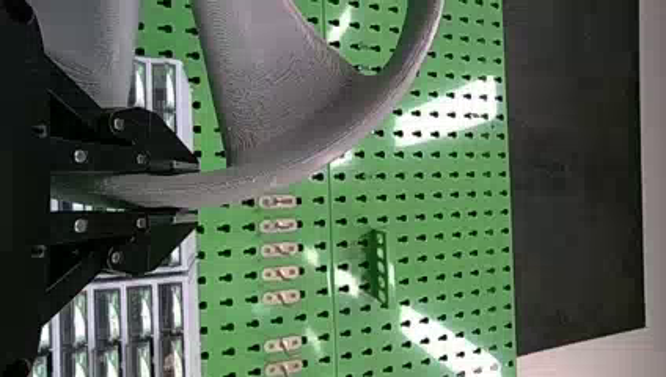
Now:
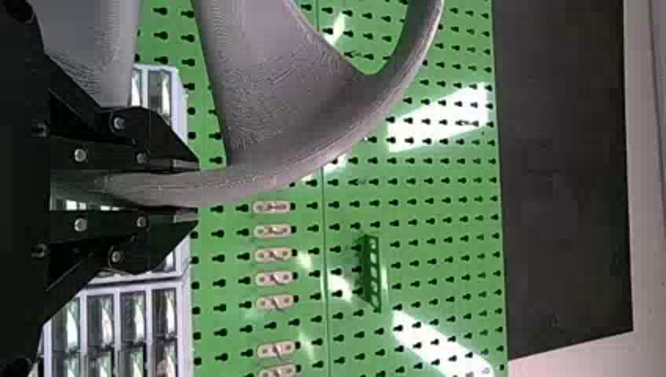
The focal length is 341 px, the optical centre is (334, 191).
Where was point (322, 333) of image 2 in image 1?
[329, 329]
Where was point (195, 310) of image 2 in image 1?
[202, 305]
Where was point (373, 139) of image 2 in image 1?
[379, 132]
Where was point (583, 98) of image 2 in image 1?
[596, 90]
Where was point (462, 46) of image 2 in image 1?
[471, 37]
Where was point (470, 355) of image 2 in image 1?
[478, 351]
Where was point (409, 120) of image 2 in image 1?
[416, 113]
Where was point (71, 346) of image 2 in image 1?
[79, 340]
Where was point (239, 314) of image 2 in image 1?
[245, 310]
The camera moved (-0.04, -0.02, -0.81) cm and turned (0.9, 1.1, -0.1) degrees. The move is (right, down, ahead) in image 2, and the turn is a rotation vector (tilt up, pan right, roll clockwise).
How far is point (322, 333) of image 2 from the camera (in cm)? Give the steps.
In image 1: (329, 329)
Lens distortion: small
With the camera's turn undone = (329, 329) rotated by (-0.9, -1.1, 0.1) degrees = (322, 335)
Parallax in y = 335 - 333 = 2 px, too small to triangulate
Estimated depth: about 73.2 cm
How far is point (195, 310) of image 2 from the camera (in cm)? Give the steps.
In image 1: (202, 305)
Lens distortion: small
With the camera's turn undone = (202, 305) rotated by (-0.9, -1.1, 0.1) degrees = (193, 312)
Parallax in x = 193 - 195 = -2 px, too small to triangulate
Estimated depth: about 66.6 cm
